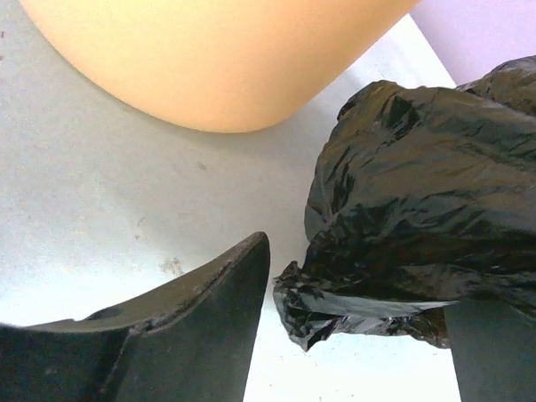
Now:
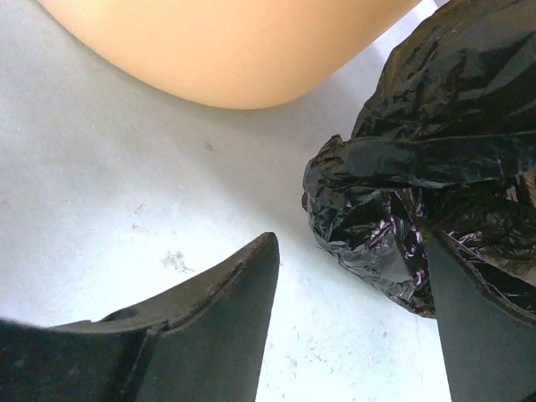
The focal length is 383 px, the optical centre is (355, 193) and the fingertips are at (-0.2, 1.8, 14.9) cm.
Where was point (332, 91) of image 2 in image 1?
[313, 112]
